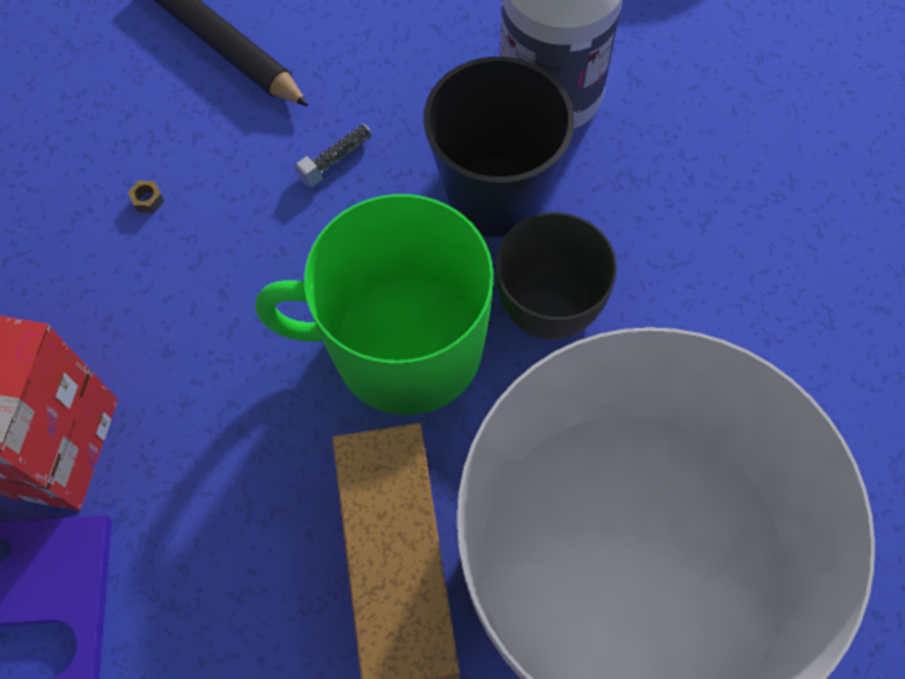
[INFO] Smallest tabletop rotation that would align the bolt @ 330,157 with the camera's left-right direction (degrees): 42
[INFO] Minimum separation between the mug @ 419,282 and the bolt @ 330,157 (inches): 2.7
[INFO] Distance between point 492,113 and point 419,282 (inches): 4.0
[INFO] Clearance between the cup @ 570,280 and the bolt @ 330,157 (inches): 4.6
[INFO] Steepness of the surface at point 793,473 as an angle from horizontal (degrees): 83
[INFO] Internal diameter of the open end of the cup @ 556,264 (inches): 2.3
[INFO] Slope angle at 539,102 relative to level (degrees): 81
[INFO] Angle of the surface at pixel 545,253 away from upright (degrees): 19
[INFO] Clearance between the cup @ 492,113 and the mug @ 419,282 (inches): 0.9
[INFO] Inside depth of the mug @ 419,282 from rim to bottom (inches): 3.2
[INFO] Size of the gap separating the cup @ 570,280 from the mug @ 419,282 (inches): 0.3
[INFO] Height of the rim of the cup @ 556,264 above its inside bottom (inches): 1.7
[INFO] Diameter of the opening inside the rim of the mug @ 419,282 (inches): 3.3
